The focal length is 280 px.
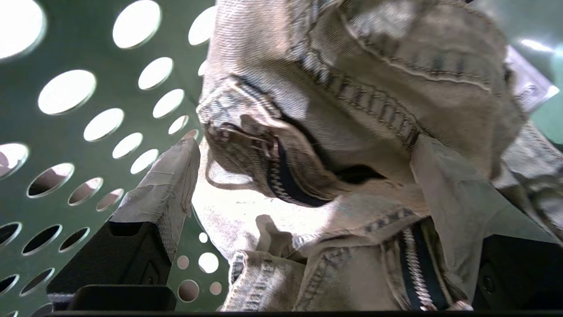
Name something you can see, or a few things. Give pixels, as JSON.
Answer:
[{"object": "clothes", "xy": [360, 110]}, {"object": "basket wall", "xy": [66, 145]}]

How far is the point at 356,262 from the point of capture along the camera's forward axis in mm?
178

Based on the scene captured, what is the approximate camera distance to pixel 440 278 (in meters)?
0.148

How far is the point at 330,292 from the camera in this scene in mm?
180
